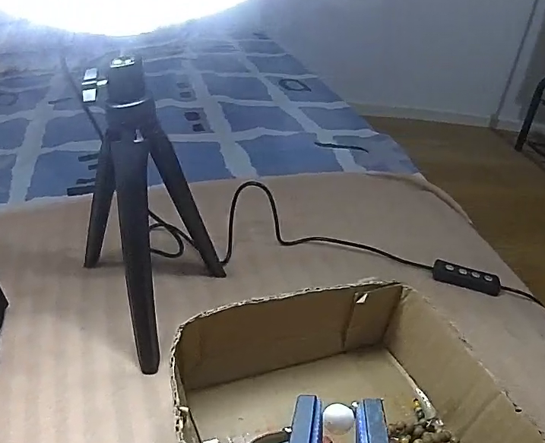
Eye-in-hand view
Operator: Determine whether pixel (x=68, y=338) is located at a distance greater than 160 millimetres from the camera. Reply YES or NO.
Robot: YES
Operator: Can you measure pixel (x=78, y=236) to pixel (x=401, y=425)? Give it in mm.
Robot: 335
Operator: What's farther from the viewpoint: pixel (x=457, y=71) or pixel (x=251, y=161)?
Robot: pixel (x=457, y=71)
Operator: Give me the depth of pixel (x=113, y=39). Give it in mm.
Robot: 253
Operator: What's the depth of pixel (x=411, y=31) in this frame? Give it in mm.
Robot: 1640
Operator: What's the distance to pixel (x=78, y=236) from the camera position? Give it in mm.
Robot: 428
